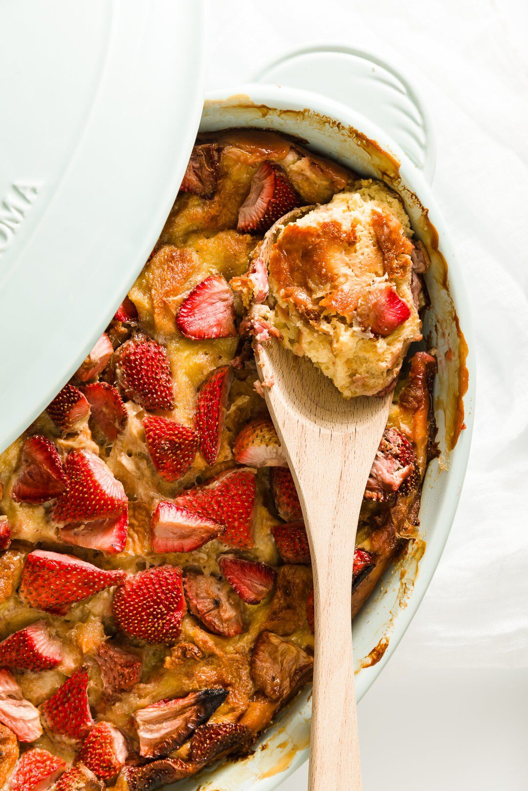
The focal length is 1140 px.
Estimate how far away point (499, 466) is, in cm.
52.7
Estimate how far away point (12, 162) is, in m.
0.337
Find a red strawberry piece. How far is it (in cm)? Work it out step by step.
Pixel: (62, 580)
Endpoints: (20, 582), (124, 578)
Size in pixels = √((124 - 20)² + (582 - 578)²) = 104 px
Actual size ≈ 4.0 cm
Depth = focal length · actual size / size in pixels = 1140 · 4.0 / 104 = 43.8 cm
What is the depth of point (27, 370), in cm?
34.5
